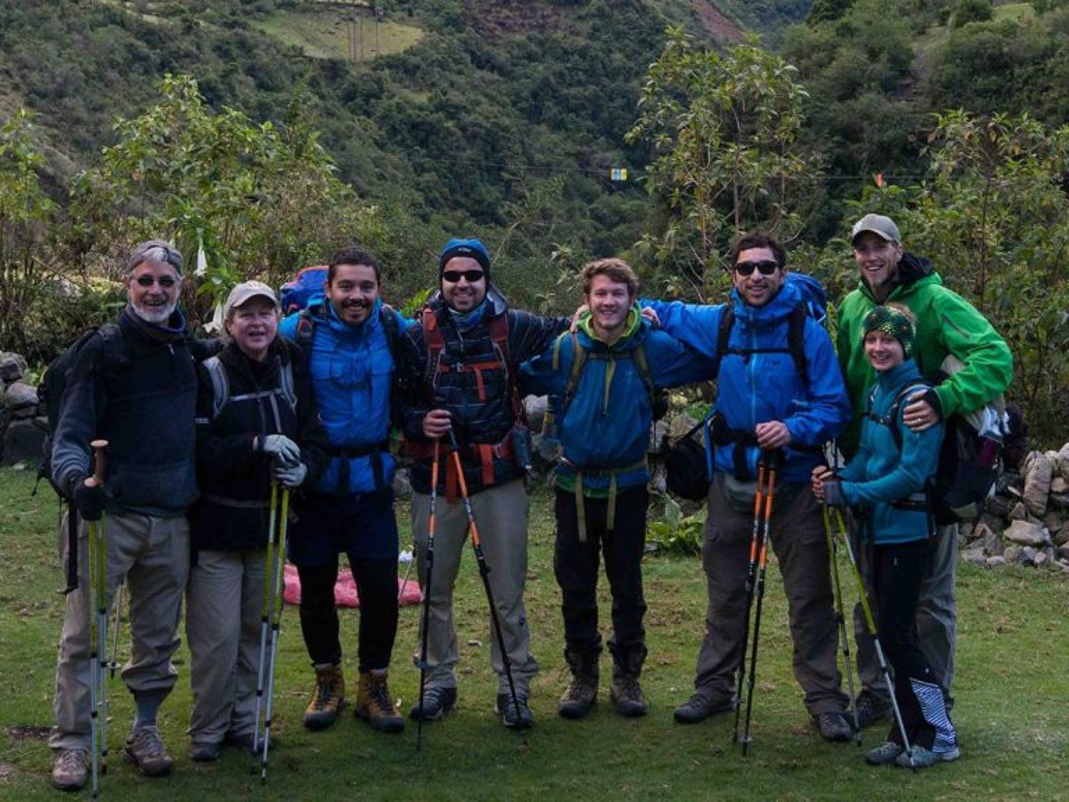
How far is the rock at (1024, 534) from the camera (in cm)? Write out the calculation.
Endpoints: (1003, 530), (1050, 540)
Real span ~ 36.6 cm
Apparent span = sqrt((1050 - 1003)**2 + (540 - 530)**2) = 48 px
Focal length ~ 1290 px
Depth = focal length * real span / apparent span = 1290 * 36.6 / 48 = 983.6 cm
